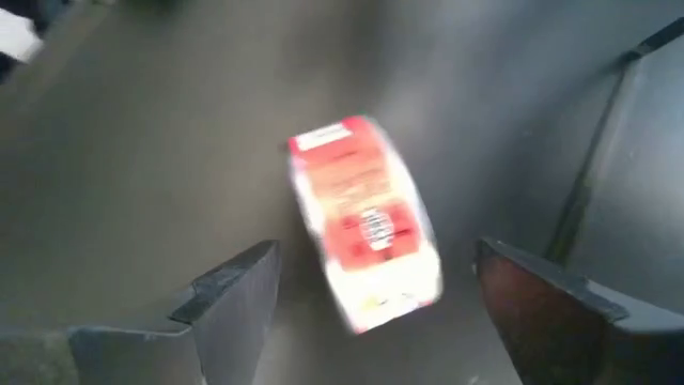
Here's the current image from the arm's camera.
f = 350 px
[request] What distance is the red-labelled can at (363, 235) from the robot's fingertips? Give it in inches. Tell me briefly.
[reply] My estimate: 0.5 in.
